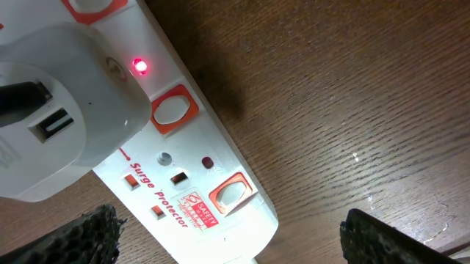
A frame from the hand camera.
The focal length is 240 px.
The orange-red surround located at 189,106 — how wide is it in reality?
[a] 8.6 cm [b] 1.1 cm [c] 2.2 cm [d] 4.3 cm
c
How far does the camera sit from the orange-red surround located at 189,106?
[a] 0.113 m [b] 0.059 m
a
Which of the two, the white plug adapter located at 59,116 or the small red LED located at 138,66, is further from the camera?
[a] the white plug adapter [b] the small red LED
b
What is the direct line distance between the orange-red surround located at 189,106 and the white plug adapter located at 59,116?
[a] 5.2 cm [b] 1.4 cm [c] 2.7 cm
a
